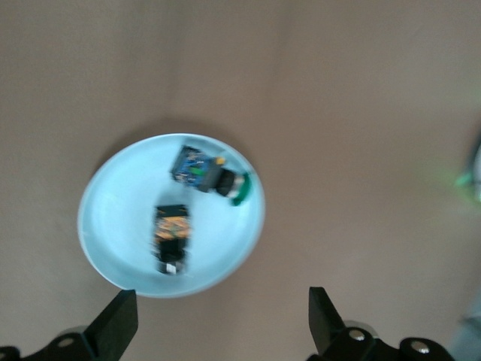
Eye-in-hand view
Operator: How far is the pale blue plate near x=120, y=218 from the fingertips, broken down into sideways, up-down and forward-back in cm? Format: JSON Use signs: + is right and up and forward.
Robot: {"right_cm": -11.5, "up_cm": 1.5, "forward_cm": 13.4}
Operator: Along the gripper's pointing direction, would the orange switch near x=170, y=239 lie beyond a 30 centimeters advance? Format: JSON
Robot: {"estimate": false}
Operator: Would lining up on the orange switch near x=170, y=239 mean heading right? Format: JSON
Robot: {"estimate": false}
